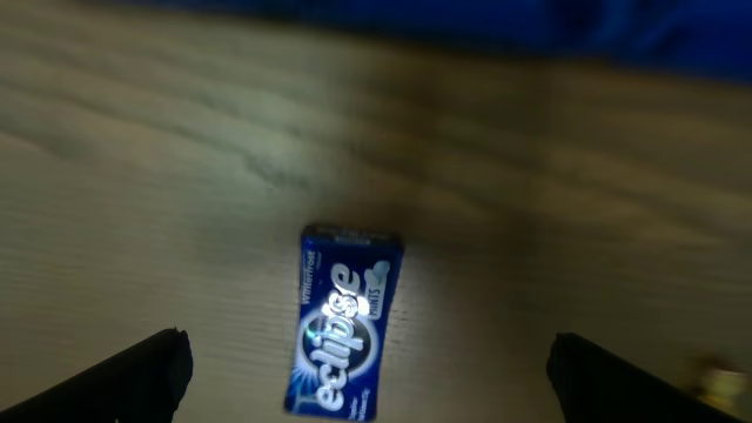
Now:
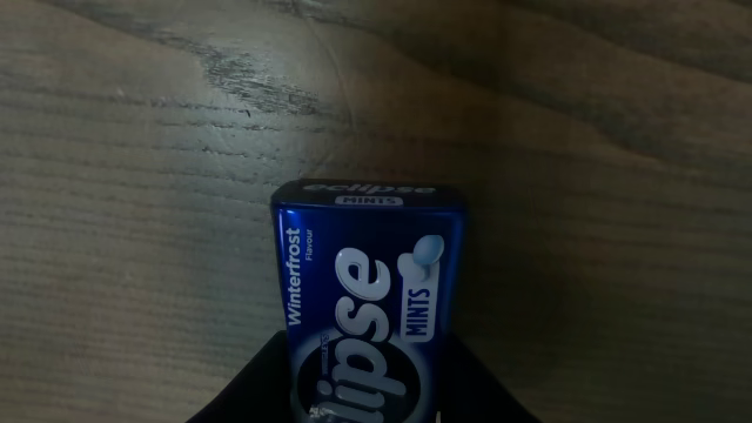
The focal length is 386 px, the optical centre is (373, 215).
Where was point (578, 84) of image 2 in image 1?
[452, 174]
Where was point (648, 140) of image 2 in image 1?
[493, 205]
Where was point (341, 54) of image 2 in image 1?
[321, 157]
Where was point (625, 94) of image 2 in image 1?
[478, 180]
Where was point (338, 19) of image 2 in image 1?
[320, 139]
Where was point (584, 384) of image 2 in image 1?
[471, 352]
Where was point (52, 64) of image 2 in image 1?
[157, 159]
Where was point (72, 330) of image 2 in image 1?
[148, 318]
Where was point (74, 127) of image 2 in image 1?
[166, 193]
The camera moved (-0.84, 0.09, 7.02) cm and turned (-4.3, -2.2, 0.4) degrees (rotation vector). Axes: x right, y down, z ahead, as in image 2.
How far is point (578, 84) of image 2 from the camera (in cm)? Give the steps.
Match in image 1: (452, 174)
Lens distortion: small
With the camera's turn undone = (452, 174) rotated by (4.3, 2.2, -0.4) degrees = (468, 143)
Shift in x = 468 - 578 = -110 px
Pixels from centre = 468 - 373 = 95 px
Depth = (focal length * move right - pixels from centre * move ahead) / shift = (386 * (-0.84) - 95 * 7.02) / (-110) = (-324.24 - 666.9) / (-110) = -991.14 / (-110) = 9.0 cm
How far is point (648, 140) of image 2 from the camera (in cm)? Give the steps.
Match in image 1: (493, 205)
Lens distortion: small
With the camera's turn undone = (493, 205) rotated by (4.3, 2.2, -0.4) degrees = (510, 175)
Shift in x = 510 - 648 = -138 px
Pixels from centre = 510 - 373 = 137 px
Depth = (focal length * move right - pixels from centre * move ahead) / shift = (386 * (-0.84) - 137 * 7.02) / (-138) = (-324.24 - 961.74) / (-138) = -1285.98 / (-138) = 9.3 cm
